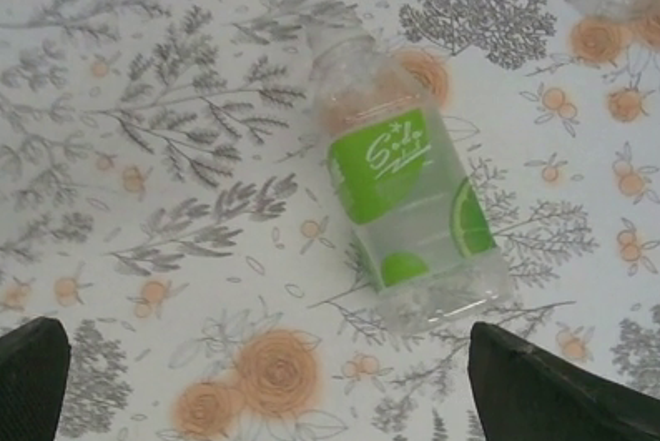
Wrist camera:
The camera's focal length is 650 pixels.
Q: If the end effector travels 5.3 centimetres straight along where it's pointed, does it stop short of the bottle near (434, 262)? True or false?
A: true
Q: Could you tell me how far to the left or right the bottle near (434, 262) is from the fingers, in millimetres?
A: right: 75
